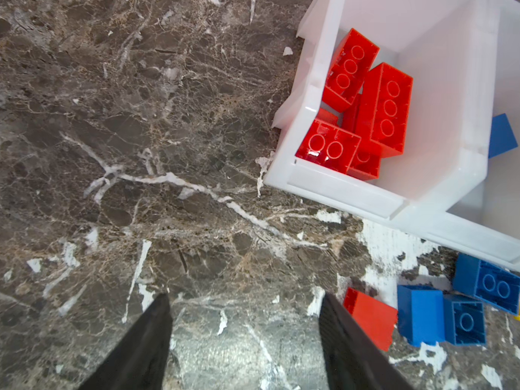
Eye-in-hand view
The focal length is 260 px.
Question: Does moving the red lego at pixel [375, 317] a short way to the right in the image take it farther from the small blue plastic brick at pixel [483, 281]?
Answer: No.

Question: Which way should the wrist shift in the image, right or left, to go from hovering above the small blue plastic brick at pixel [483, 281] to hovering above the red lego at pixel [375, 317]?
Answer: Left.

